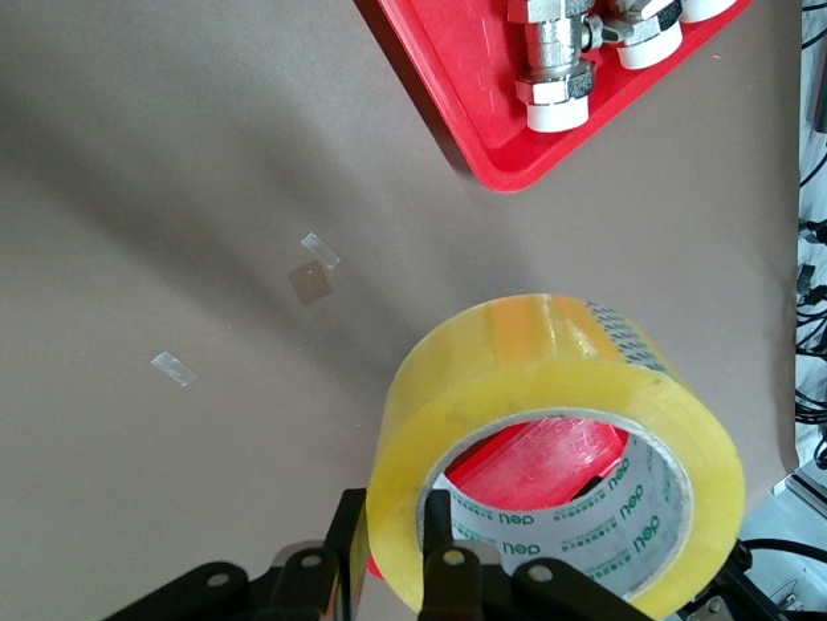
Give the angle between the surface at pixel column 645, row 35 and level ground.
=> 38°
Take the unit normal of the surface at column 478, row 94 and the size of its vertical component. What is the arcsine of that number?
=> 89°
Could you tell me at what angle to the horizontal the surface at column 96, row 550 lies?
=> 0°
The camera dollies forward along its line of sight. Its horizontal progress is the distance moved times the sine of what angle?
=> 38°
